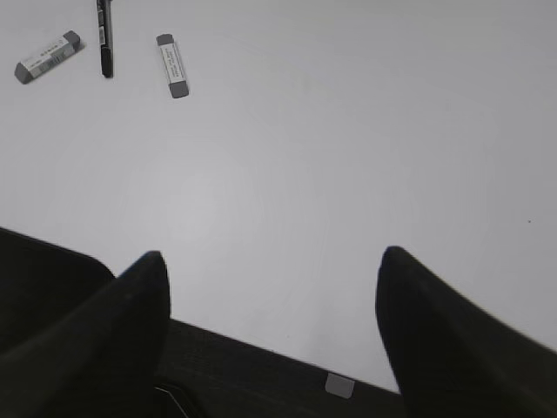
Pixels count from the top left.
Camera distance of point (x=416, y=195)?
=> 35.2 cm
What's the camera depth reading for point (x=446, y=304)?
=> 8.8 cm
Tell me the distance from the camera to point (x=411, y=178).
=> 35.8 cm
Out of point (x=414, y=397) and point (x=118, y=47), which is closer in?
=> point (x=414, y=397)
Tell me how far into the scene point (x=211, y=99) sits, measured from the camera.
=> 38.2 cm
What distance is there between point (x=150, y=56) and point (x=211, y=99)?
=> 7.5 cm
distance from camera to point (x=150, y=56)?
=> 39.8 cm
For the log: distance between point (x=411, y=178) and point (x=118, y=47)?
=> 29.1 cm
